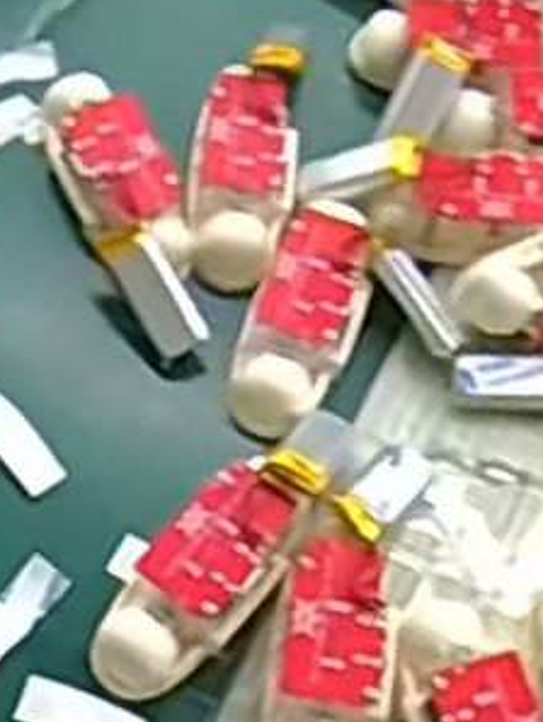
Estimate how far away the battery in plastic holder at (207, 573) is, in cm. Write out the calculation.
Endpoints: (336, 416), (106, 691)
Real size: about 8.0 cm
Size in pixels = sqrt((336 - 106)^2 + (691 - 416)^2) = 359 px
Focal length: about 1610 px
Distance from the camera = focal length * real size / size in pixels = 1610 * 8.0 / 359 = 35.9 cm
